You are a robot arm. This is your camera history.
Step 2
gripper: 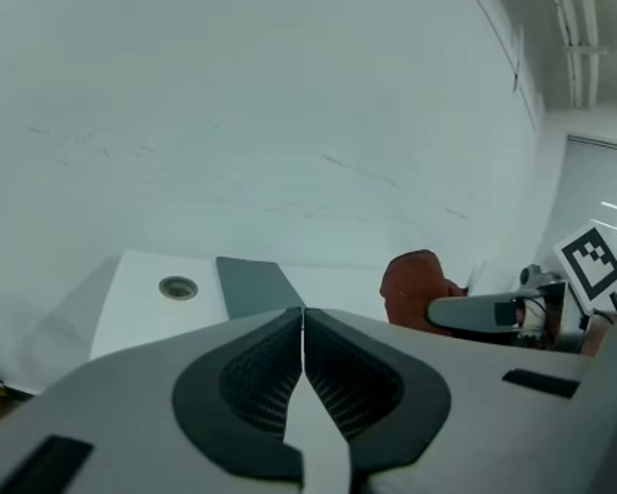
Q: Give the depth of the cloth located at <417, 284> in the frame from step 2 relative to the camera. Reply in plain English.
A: The cloth located at <417, 284> in the frame from step 2 appears at a camera distance of 21.6 cm.
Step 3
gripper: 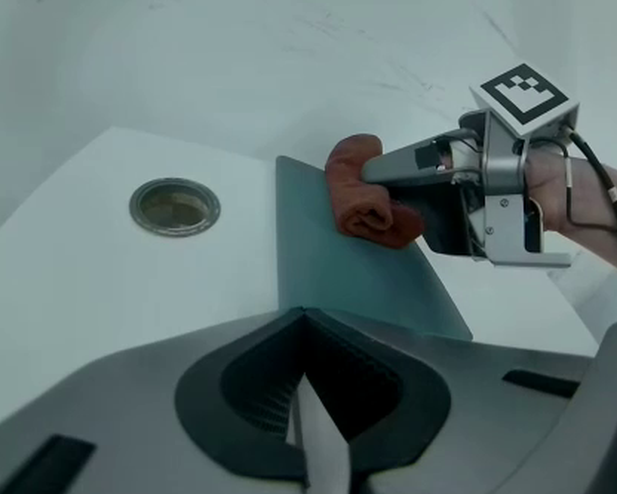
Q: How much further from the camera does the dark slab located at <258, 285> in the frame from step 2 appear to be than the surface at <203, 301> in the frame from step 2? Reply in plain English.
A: Depth-wise, the dark slab located at <258, 285> in the frame from step 2 exceeds the surface at <203, 301> in the frame from step 2 by 8.8 cm.
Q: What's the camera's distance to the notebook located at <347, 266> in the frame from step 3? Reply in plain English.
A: The notebook located at <347, 266> in the frame from step 3 lies at roughly 16.5 cm from the camera.
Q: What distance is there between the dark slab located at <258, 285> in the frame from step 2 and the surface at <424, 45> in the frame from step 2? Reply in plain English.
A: The actual distance between the dark slab located at <258, 285> in the frame from step 2 and the surface at <424, 45> in the frame from step 2 is close to 97.1 cm.
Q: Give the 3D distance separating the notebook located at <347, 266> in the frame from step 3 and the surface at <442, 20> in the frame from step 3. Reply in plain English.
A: Measured in 3D, the distance from the notebook located at <347, 266> in the frame from step 3 to the surface at <442, 20> in the frame from step 3 is 32.9 cm.
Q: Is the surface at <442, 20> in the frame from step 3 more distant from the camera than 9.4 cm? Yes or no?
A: yes
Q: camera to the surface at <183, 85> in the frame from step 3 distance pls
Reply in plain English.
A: The estimated depth of the surface at <183, 85> in the frame from step 3 from the camera is 19.1 cm.
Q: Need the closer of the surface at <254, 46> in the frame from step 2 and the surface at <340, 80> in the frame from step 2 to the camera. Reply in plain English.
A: Of the surface at <254, 46> in the frame from step 2 and the surface at <340, 80> in the frame from step 2, the lower depth value goes to the surface at <254, 46> in the frame from step 2.
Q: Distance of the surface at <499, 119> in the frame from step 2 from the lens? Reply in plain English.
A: The surface at <499, 119> in the frame from step 2 appears at a camera distance of 101.7 cm.
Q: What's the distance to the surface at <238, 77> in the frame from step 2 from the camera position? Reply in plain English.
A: Looking through the camera, the surface at <238, 77> in the frame from step 2 is about 38.3 cm away.
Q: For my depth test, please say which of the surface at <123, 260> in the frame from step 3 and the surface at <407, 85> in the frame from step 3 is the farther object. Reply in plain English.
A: Between the surface at <123, 260> in the frame from step 3 and the surface at <407, 85> in the frame from step 3, the object deeper in the scene is the surface at <407, 85> in the frame from step 3.
